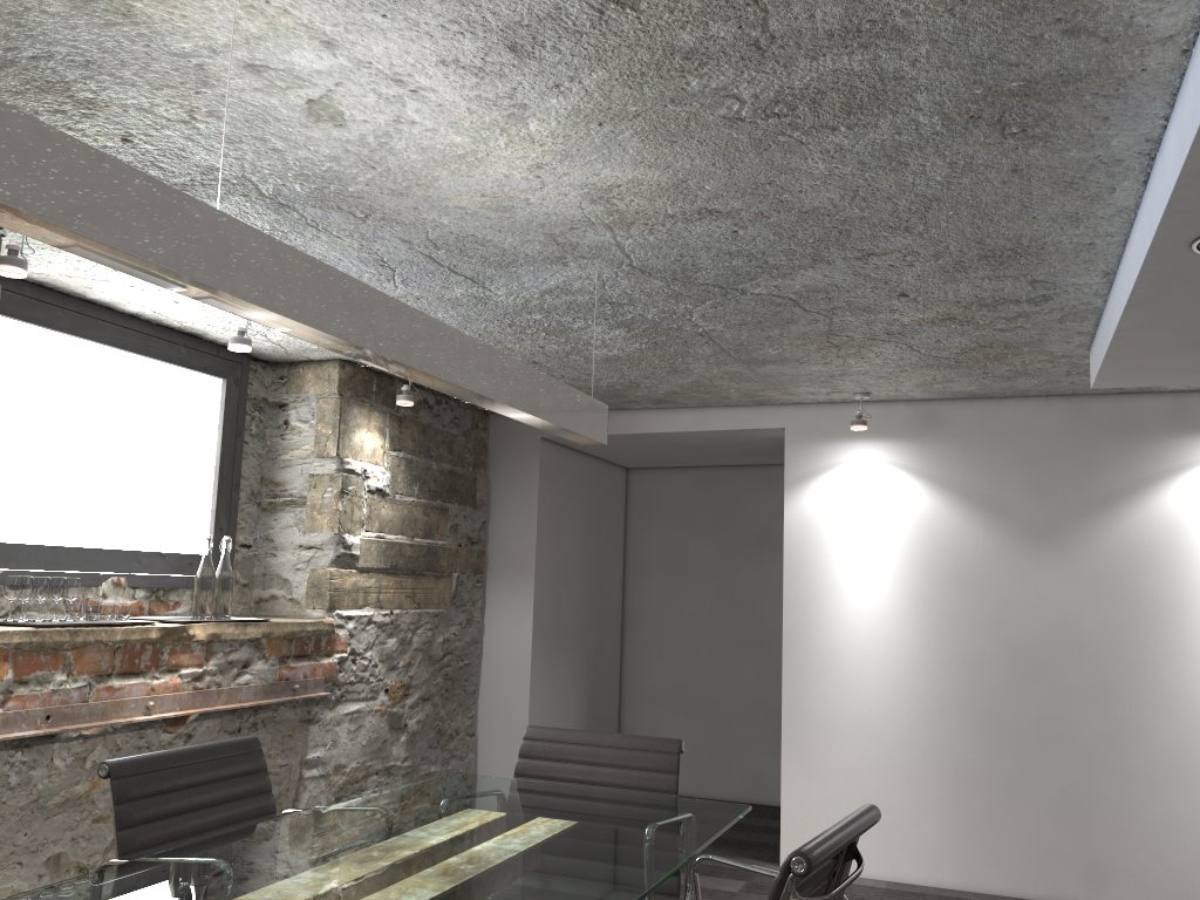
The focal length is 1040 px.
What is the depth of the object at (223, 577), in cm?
374.2
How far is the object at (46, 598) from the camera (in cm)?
308.7
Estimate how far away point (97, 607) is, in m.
3.249
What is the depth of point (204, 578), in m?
3.619
